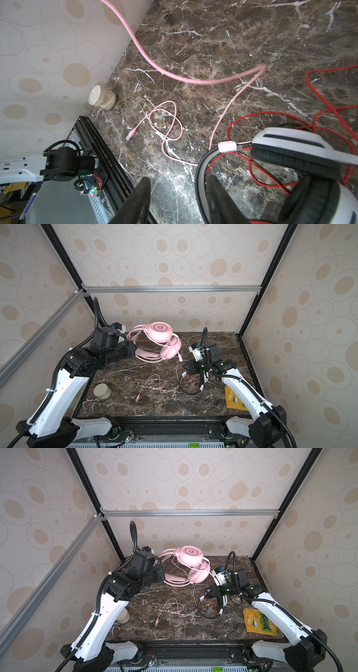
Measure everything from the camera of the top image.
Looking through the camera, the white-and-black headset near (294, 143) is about 16.3 cm away.
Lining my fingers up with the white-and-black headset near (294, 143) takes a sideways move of 15.2 cm to the right.
